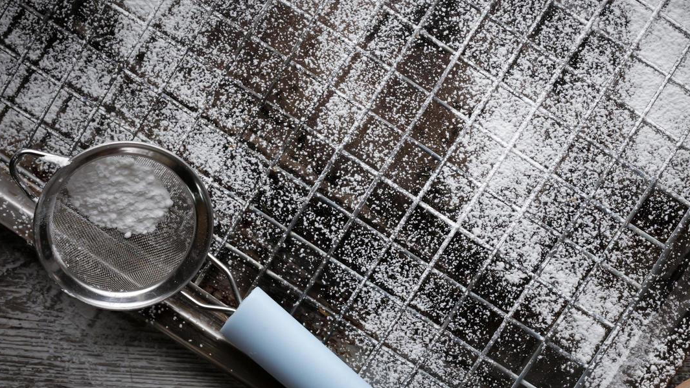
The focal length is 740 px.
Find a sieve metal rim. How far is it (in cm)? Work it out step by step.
Position in the image: (146, 292)
Endpoints: (34, 243), (210, 214)
Apparent size = sqrt((210 - 34)^2 + (243 - 214)^2) = 178 px
Physical size: about 7.4 cm
Distance from the camera = focal length * physical size / apparent size = 740 * 7.4 / 178 = 30.8 cm
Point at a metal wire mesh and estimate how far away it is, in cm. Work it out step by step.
Position in the image: (117, 245)
Endpoints: (50, 247), (194, 223)
Apparent size = sqrt((194 - 50)^2 + (247 - 223)^2) = 146 px
Physical size: about 6.1 cm
Distance from the camera = focal length * physical size / apparent size = 740 * 6.1 / 146 = 30.9 cm
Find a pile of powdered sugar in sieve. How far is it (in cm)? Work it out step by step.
Position in the image: (120, 195)
Endpoints: (69, 181), (168, 208)
Apparent size = sqrt((168 - 69)^2 + (208 - 181)^2) = 103 px
Physical size: about 4.3 cm
Distance from the camera = focal length * physical size / apparent size = 740 * 4.3 / 103 = 30.9 cm
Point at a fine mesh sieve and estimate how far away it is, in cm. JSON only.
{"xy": [162, 249], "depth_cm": 31.1}
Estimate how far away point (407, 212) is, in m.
0.315
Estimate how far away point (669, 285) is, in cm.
31.4
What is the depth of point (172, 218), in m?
0.309
